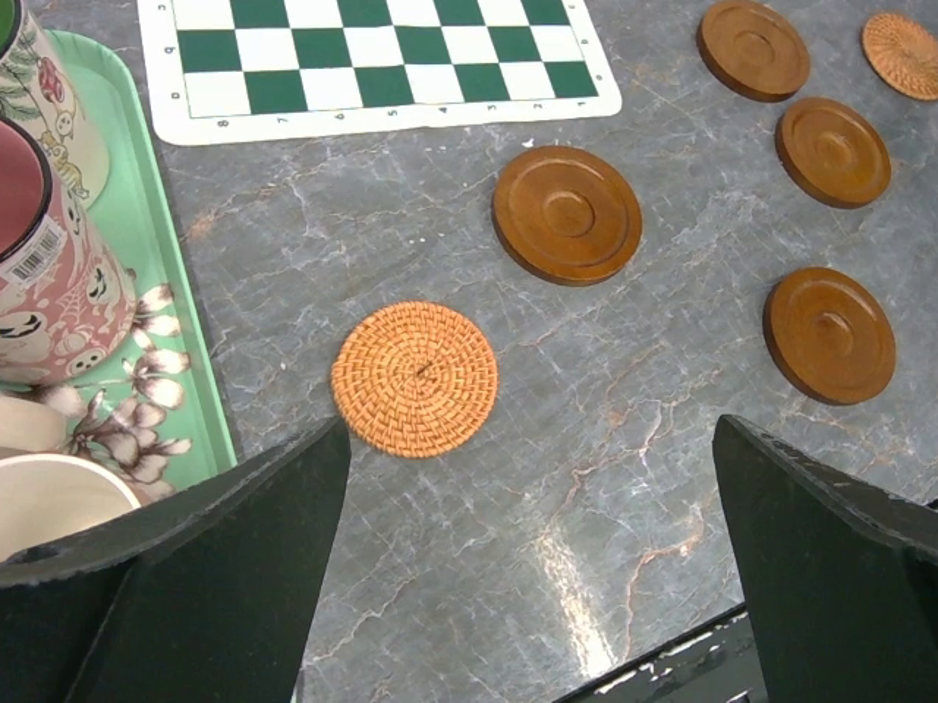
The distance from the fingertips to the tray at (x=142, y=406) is 28.5 centimetres.
